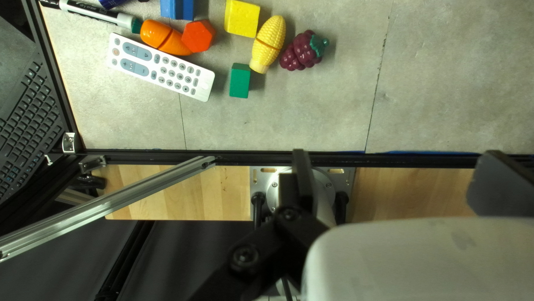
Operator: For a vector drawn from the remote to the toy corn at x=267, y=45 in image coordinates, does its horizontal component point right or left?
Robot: right
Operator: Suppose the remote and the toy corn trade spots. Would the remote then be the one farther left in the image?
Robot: no
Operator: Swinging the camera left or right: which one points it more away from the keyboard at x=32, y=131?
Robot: right
